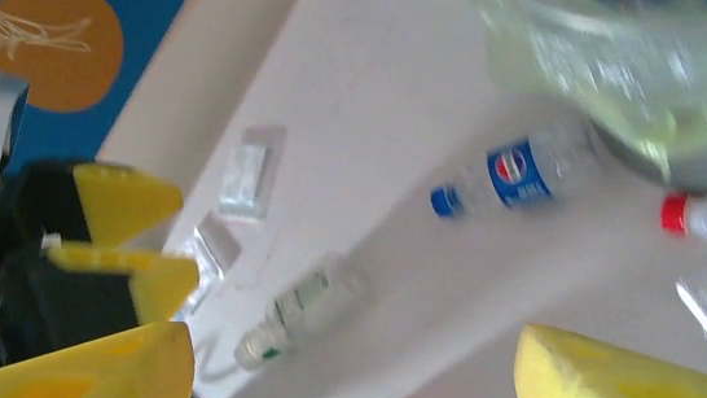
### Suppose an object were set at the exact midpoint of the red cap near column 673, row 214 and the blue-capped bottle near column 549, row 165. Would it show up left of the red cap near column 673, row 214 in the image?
yes

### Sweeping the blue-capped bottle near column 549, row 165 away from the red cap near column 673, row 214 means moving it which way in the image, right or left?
left

